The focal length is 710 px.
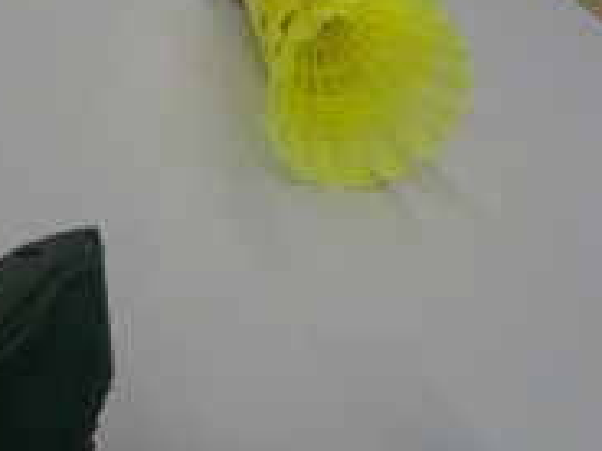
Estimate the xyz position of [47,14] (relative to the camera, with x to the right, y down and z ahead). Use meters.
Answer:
(-0.087, -0.073, 0.248)

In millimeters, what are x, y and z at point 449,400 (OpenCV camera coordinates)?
(40, 47, 188)

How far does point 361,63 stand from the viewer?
0.792 feet

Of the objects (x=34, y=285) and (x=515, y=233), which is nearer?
(x=34, y=285)

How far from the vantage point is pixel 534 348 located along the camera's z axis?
0.21m

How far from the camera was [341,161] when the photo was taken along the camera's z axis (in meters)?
0.23

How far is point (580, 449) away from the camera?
190mm

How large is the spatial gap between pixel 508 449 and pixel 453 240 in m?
0.07

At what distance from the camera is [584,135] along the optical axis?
31.0 centimetres

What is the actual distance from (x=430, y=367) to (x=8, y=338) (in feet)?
0.46

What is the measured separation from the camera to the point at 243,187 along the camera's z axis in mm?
219

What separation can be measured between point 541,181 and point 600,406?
101mm

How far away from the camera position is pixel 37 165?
19.9 centimetres

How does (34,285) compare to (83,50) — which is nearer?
(34,285)

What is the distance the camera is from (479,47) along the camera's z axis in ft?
1.10

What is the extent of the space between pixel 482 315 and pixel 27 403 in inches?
6.44

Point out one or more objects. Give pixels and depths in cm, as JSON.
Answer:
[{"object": "shuttlecock", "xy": [341, 50], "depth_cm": 24.5}]

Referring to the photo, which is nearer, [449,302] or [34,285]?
[34,285]
